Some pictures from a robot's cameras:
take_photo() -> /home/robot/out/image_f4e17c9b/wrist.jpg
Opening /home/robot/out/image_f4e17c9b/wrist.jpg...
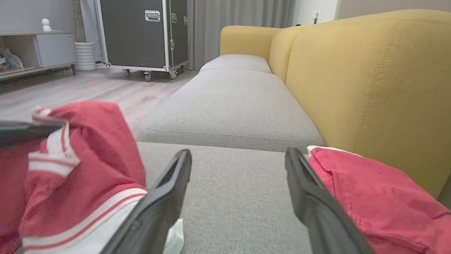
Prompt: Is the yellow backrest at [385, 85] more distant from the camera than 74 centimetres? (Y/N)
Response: N

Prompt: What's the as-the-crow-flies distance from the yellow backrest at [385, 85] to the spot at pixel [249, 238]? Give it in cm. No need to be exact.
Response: approximately 47 centimetres

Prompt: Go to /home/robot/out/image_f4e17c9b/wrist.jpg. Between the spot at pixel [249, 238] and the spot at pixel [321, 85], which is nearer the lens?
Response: the spot at pixel [249, 238]

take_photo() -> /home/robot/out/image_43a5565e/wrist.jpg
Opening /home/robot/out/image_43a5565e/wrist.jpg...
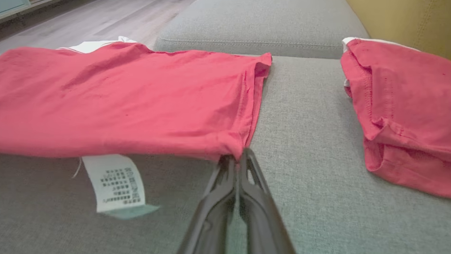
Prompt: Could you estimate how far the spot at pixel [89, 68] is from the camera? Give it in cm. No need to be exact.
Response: approximately 29 centimetres

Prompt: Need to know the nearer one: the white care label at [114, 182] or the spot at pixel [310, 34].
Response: the white care label at [114, 182]

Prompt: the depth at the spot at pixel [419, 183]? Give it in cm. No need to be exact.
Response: approximately 17 centimetres

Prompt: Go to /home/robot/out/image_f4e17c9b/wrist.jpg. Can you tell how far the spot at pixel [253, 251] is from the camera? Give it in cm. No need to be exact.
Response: approximately 23 centimetres

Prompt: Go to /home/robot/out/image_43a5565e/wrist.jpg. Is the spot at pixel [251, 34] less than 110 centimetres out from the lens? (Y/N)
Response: Y

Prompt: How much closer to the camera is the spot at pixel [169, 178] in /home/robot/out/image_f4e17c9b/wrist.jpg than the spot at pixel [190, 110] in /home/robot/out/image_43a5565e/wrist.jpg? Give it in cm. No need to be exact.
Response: 13 centimetres

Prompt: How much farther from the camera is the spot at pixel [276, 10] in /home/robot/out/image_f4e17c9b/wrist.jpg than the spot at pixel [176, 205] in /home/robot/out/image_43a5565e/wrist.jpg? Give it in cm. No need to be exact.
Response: 316 centimetres

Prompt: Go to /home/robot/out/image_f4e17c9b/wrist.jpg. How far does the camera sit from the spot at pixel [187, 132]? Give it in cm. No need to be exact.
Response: approximately 63 centimetres

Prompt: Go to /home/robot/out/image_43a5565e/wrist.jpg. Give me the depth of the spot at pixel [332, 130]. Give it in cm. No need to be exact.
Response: approximately 22 centimetres

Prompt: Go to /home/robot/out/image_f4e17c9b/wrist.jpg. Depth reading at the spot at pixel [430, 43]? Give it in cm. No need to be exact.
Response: approximately 46 centimetres

